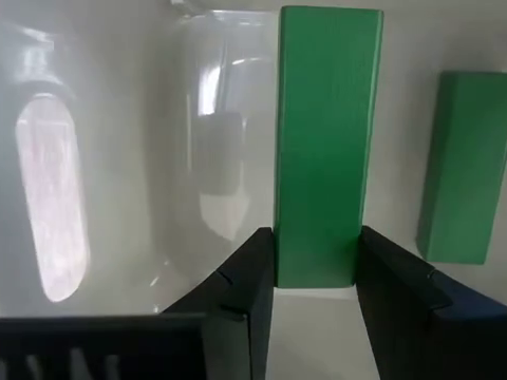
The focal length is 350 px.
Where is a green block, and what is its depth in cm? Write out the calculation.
Pixel: (331, 36)
Opposite edges: (276, 146), (368, 149)
Size in pixels = sqrt((368 - 276)^2 + (149 - 146)^2) = 92 px
True size ≈ 2.3 cm
Distance from the camera = focal length * true size / size in pixels = 350 * 2.3 / 92 = 8.7 cm
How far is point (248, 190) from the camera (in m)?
0.151
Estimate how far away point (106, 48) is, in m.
0.138
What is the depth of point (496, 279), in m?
0.153
